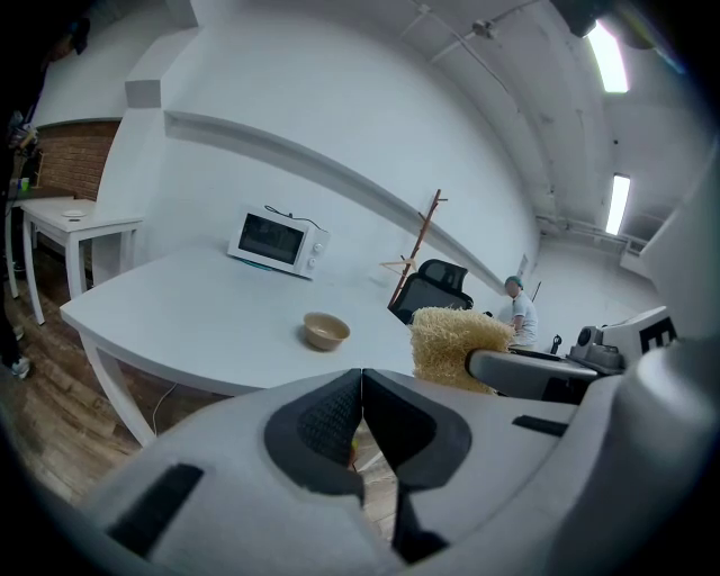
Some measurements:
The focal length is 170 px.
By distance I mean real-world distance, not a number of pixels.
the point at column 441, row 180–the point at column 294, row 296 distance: 156.9 cm
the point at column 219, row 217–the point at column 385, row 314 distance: 125.6 cm
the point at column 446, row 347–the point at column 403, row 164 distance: 145.6 cm
